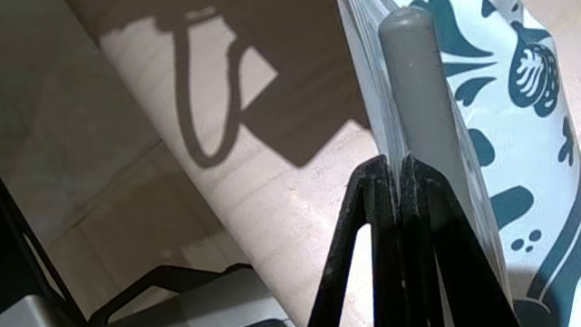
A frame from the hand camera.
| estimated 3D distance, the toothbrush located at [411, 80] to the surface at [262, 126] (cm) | 19 |
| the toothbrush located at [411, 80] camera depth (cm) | 12 |
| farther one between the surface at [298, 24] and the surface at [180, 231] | surface at [180, 231] |
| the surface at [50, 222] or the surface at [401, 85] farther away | surface at [50, 222] |
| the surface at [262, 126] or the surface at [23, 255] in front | surface at [262, 126] |
